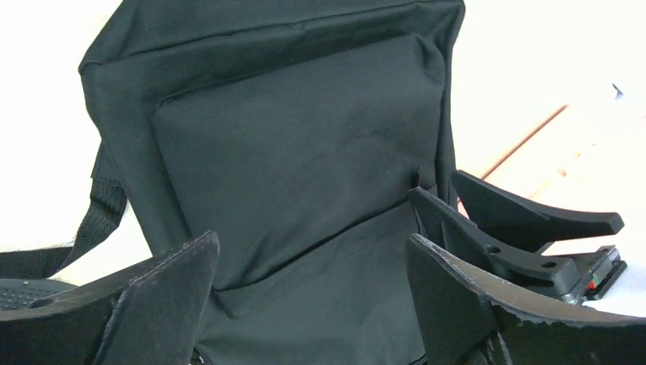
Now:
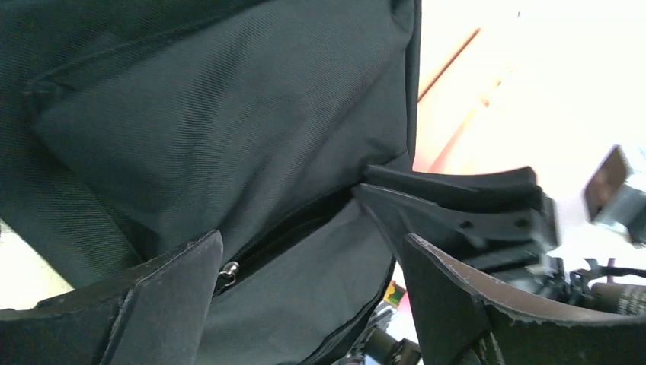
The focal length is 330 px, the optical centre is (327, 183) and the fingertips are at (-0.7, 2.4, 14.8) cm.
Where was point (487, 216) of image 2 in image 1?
[517, 250]
